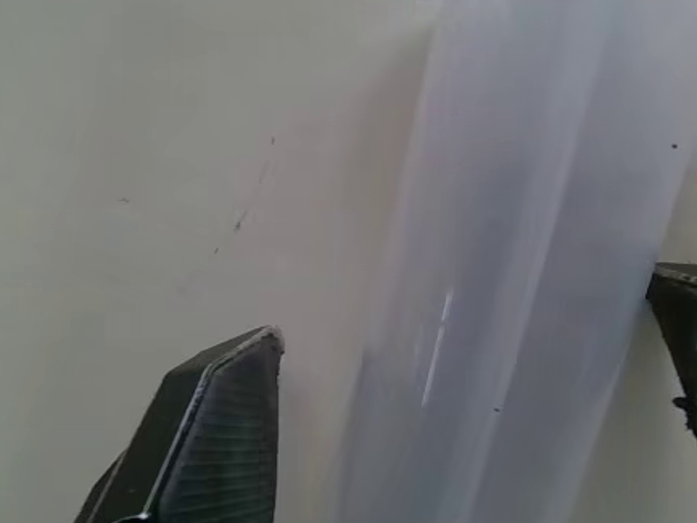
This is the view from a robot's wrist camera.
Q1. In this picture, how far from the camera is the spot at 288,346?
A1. 12.0 centimetres

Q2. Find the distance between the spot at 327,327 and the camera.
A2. 11.8 centimetres

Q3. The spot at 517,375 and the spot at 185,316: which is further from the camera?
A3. the spot at 185,316

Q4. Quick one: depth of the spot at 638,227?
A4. 8.6 centimetres

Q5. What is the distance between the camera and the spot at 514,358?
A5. 8.0 centimetres

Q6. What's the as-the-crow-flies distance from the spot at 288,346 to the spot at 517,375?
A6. 5.2 centimetres

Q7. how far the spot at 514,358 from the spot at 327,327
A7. 4.6 centimetres

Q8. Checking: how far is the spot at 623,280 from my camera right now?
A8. 8.6 centimetres

